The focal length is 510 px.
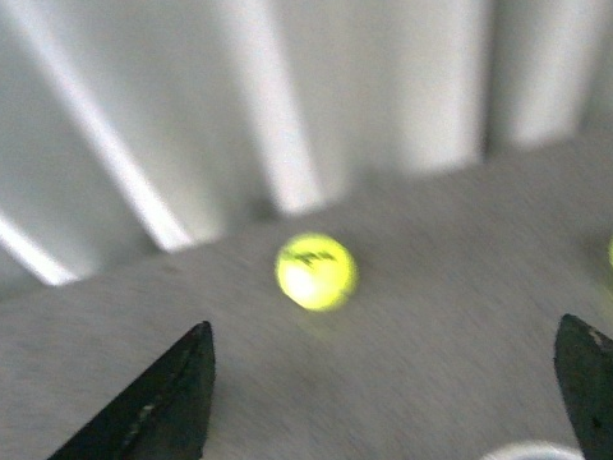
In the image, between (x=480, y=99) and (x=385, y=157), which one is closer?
(x=480, y=99)

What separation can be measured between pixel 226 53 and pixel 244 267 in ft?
0.73

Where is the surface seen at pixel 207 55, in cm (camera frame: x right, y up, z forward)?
(-8.3, 14.8, 43.5)

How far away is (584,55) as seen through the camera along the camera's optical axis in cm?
49.2

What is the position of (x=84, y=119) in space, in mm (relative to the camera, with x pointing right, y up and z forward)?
(-187, 93, 437)

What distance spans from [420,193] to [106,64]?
0.35 m

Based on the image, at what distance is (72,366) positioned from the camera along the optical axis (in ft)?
1.65

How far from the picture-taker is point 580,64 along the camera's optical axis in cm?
50.0

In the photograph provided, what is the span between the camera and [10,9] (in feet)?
1.19

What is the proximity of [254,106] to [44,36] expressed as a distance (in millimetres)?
176

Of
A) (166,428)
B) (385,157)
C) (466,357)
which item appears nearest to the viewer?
(166,428)

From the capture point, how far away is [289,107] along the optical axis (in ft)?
1.53

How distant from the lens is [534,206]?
54.3 cm

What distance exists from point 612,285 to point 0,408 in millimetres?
587

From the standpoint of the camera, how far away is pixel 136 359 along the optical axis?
1.631 feet

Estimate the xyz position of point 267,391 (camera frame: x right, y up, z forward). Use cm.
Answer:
(-3.4, -14.4, 45.4)

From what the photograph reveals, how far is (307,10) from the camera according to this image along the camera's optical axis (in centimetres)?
40.9

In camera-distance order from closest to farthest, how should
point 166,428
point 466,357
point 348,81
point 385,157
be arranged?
point 166,428, point 466,357, point 348,81, point 385,157

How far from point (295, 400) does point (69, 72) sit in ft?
1.06

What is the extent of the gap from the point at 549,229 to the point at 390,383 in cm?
23.9

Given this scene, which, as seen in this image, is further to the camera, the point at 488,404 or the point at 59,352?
the point at 59,352

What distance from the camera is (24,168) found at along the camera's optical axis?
0.47 metres

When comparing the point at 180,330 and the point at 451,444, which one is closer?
the point at 451,444
